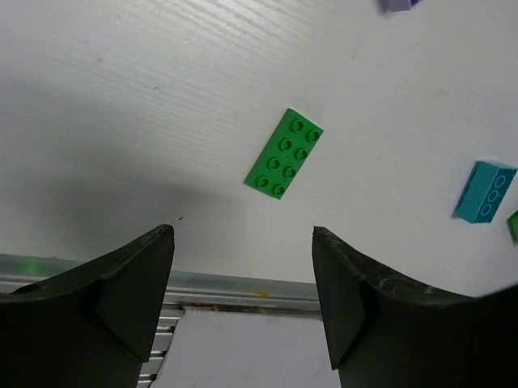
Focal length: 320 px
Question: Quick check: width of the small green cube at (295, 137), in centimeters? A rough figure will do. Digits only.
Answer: 3

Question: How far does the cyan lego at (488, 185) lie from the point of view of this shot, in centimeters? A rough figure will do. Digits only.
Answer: 32

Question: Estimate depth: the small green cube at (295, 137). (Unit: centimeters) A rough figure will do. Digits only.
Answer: 23

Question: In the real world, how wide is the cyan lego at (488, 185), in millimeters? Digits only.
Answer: 39

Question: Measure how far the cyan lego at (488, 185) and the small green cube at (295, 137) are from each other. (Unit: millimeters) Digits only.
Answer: 223

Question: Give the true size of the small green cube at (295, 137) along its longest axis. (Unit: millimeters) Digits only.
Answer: 63

